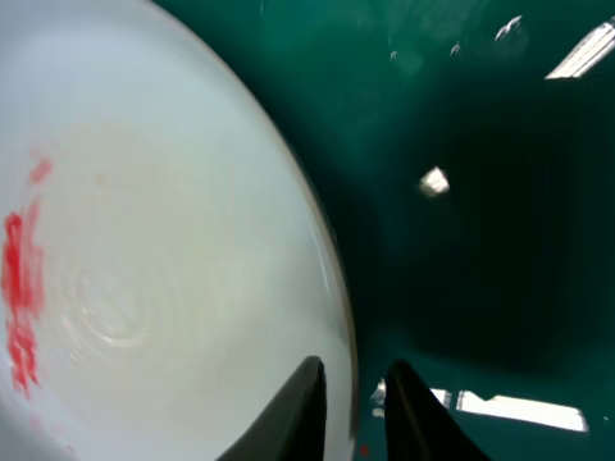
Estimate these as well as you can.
which direction should the robot hand go, and how much, to face the pale plate at (140,256) straight on
In centimeters, please. 6.2 cm left, 1.4 cm up
Tell me how much farther the gripper must advance to line up with the pale plate at (140,256). In centimeters, please. about 3.3 cm
